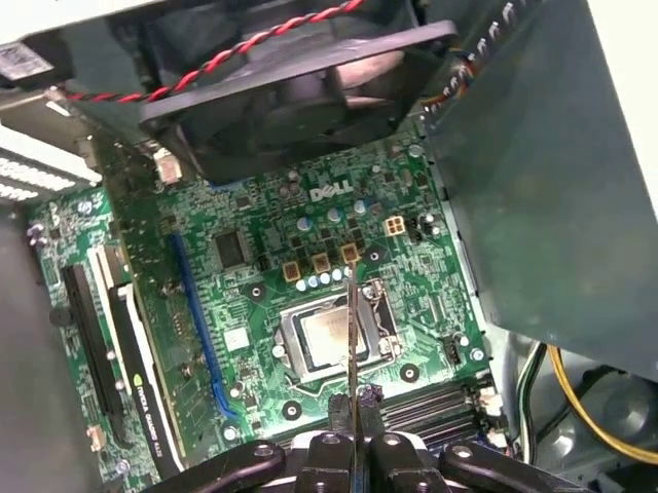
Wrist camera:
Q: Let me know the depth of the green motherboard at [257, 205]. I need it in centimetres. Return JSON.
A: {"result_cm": 25.0}
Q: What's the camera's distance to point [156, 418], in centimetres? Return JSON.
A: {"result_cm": 17.4}
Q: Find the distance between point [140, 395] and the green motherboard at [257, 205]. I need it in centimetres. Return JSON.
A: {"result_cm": 12.4}
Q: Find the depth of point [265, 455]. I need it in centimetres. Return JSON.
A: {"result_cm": 9.6}
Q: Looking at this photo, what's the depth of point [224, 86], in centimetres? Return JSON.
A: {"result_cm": 10.6}
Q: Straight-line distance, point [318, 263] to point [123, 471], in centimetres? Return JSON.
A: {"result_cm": 16.8}
